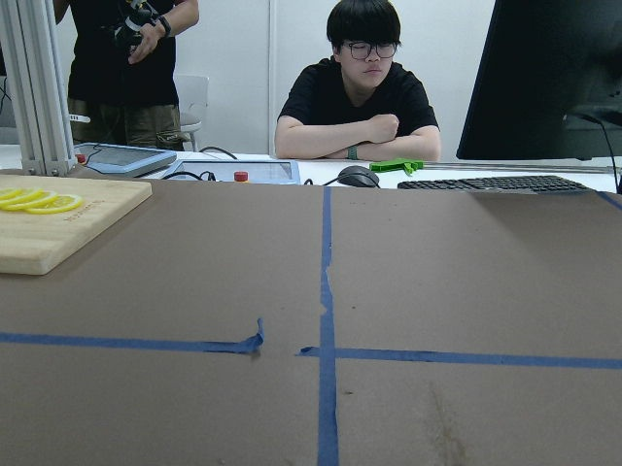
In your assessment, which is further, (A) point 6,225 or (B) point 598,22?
(B) point 598,22

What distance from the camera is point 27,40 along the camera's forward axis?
22.53 inches

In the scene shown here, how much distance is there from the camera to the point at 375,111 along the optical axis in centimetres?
135.0

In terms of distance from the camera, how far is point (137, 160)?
1066mm

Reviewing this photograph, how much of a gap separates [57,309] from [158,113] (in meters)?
1.42

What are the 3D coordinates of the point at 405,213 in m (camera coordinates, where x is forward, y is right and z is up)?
(0.568, 0.118, 0.023)

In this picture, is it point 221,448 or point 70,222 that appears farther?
point 70,222

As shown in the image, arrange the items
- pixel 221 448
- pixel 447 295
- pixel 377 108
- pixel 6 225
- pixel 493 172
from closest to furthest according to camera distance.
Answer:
pixel 221 448
pixel 447 295
pixel 6 225
pixel 493 172
pixel 377 108

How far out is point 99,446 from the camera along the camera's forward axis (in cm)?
22.0

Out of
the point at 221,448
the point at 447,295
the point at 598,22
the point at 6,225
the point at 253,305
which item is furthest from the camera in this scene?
the point at 598,22

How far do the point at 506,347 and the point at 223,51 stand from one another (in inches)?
93.51

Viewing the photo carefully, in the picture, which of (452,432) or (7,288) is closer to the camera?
(452,432)

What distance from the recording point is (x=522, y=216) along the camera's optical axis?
571mm

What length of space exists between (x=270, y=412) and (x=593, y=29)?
72.7cm

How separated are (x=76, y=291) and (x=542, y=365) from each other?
0.34 m

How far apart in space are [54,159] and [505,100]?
2.171 feet

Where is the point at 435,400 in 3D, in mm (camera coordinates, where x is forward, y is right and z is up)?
(258, 71, -97)

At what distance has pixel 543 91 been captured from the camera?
690 millimetres

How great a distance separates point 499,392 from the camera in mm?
266

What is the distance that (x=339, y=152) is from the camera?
130.7 centimetres

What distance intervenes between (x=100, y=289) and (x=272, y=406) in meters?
0.19

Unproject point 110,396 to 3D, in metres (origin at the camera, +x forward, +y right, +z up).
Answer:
(0.251, -0.113, -0.093)

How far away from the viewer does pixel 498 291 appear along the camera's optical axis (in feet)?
1.26
